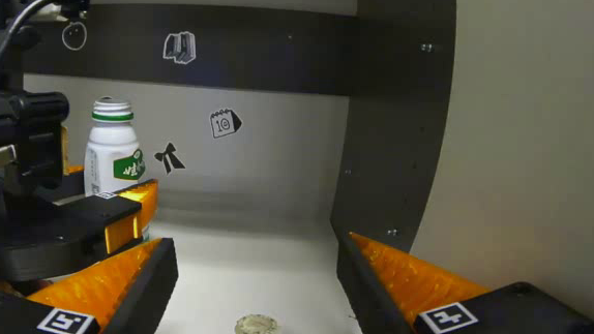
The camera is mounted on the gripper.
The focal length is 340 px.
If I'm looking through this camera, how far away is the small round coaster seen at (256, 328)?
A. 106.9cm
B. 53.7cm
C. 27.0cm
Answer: C
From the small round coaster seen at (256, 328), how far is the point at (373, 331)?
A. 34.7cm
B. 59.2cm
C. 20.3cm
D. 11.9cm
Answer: C
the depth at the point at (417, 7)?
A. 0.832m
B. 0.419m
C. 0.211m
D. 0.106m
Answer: C
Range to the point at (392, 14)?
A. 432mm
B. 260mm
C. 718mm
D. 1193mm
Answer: B
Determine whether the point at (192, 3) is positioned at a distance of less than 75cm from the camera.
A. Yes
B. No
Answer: A
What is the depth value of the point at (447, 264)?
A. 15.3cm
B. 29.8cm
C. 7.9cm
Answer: A
